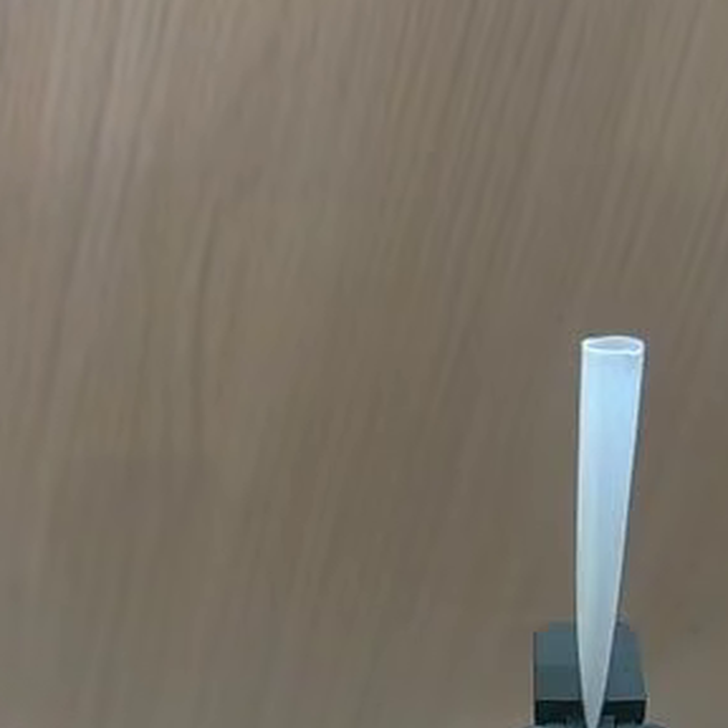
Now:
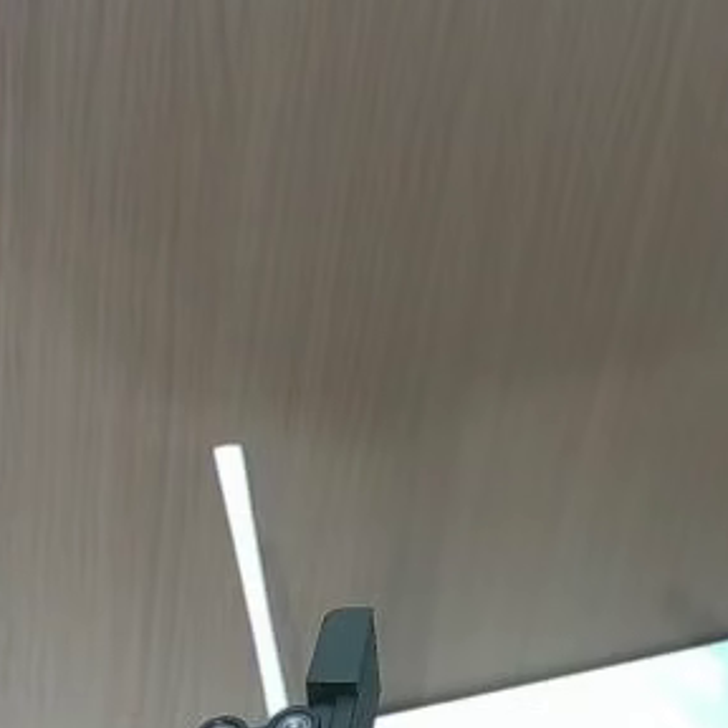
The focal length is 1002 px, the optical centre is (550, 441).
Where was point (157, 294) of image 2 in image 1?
[88, 706]
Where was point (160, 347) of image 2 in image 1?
out of view
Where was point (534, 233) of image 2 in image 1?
[532, 591]
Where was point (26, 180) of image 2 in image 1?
out of view
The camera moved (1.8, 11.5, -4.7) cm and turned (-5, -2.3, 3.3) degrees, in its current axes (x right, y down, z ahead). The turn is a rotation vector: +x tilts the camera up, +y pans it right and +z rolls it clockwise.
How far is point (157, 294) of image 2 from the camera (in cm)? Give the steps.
Match in image 1: (88, 706)
Lens distortion: small
Corrected for the turn = (88, 706) rotated by (5, 2.3, -3.3) degrees = (157, 635)
Parallax in y = 635 - 294 = 341 px
Pixels from centre = 635 - 441 = 194 px
Depth = (focal length · move down - pixels from centre · move ahead) / parallax = (1002 · 11.5 - 194 · (-4.7)) / 341 = (11523 - (-911.8)) / 341 = 12434.8 / 341 = 36.5 cm
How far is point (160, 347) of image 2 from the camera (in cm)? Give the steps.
Match in image 1: out of view, so can't triangulate
Estimated depth ≈ 37.1 cm
